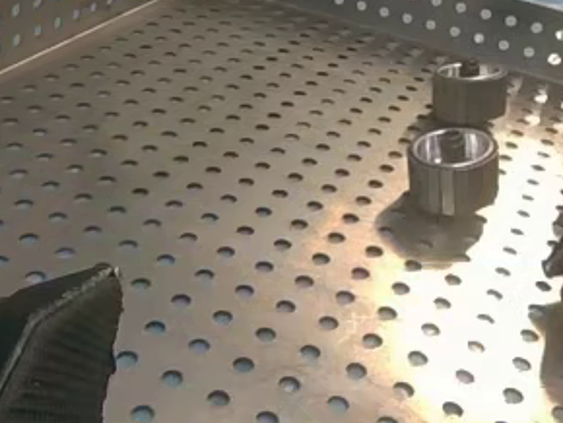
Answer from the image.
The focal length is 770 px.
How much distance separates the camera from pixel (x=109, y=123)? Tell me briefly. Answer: Along the camera's viewing axis, pixel (x=109, y=123) is 32.8 centimeters out.
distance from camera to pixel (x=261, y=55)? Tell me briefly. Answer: Measured from the camera, pixel (x=261, y=55) is 40.8 centimeters away.
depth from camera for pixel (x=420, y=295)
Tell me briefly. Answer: The estimated depth of pixel (x=420, y=295) from the camera is 25.4 centimeters.
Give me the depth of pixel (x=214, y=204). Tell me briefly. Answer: Pixel (x=214, y=204) has a depth from the camera of 28.7 centimeters.
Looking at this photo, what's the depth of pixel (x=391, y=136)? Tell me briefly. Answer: In camera coordinates, pixel (x=391, y=136) has a depth of 34.8 centimeters.
